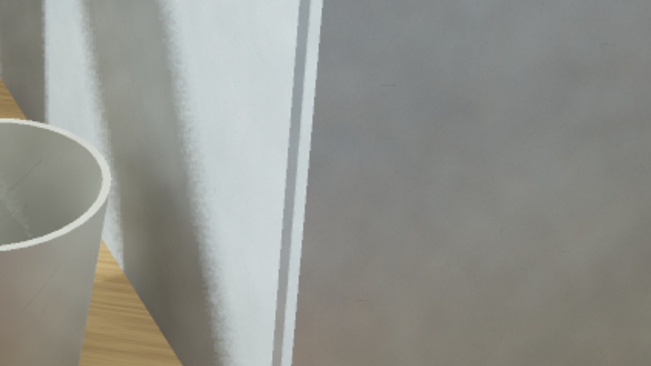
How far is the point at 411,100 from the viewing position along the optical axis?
416 mm

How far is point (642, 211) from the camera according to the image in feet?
1.619

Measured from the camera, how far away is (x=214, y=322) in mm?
499

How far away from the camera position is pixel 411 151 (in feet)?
1.399

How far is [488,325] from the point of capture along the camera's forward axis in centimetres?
48.7

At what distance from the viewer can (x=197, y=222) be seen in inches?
19.47
